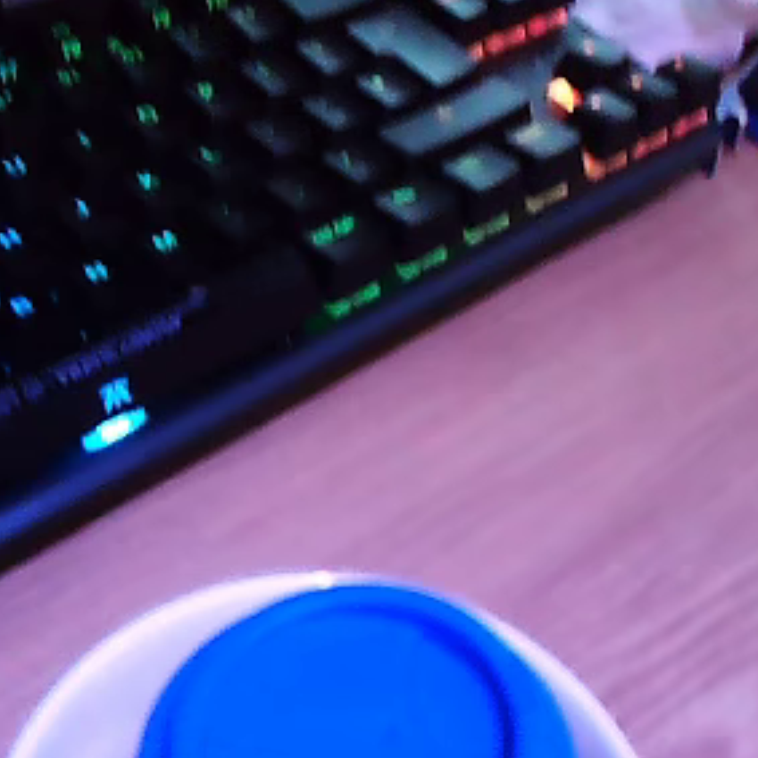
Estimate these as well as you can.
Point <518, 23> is 1.4 inches above the table.
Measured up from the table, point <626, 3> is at 1.0 inches.
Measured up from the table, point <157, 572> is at 0.0 inches.
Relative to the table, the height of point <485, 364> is 0.0 inches.
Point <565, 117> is 1.2 inches above the table.
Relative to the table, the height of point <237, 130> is 1.5 inches.
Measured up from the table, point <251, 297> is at 1.4 inches.
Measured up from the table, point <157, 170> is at 1.6 inches.
